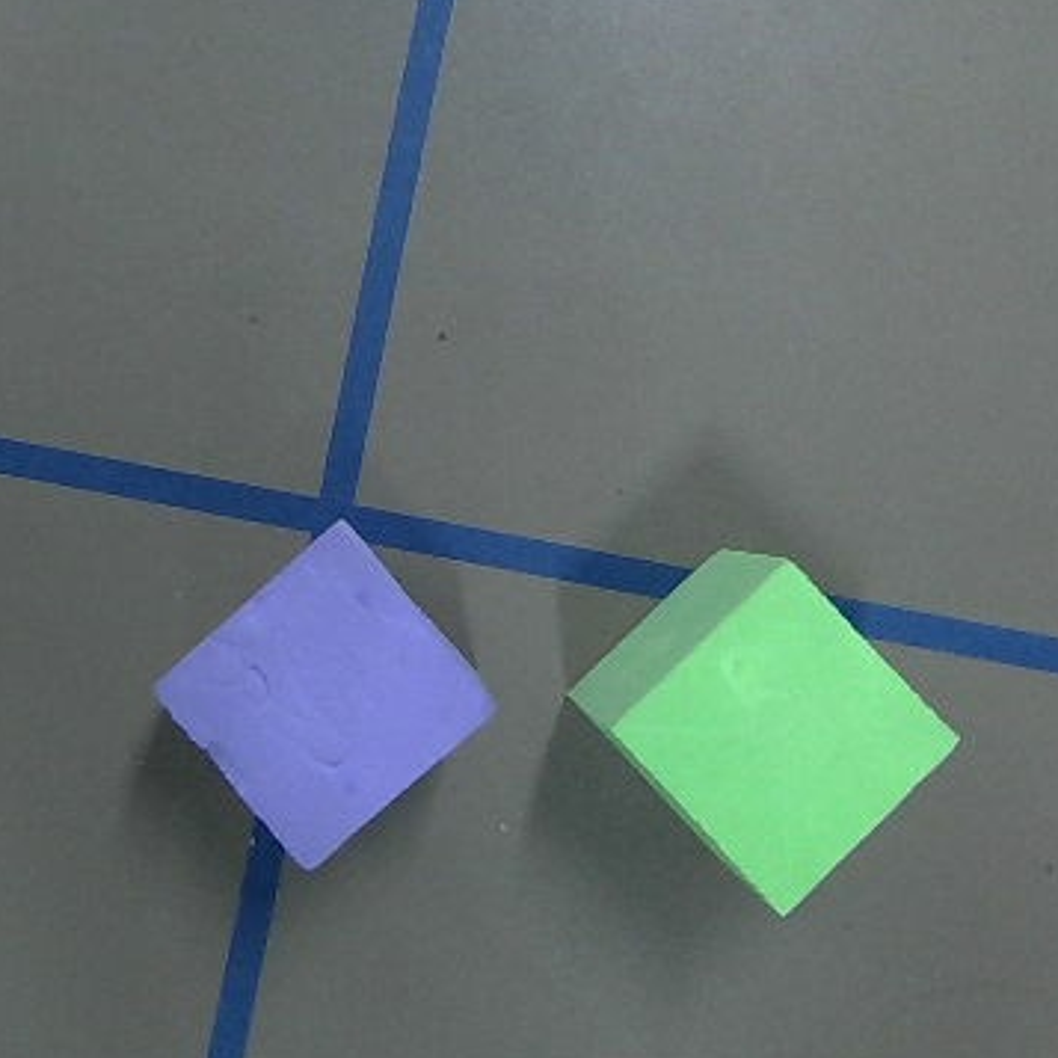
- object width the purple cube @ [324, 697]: 6.0 cm
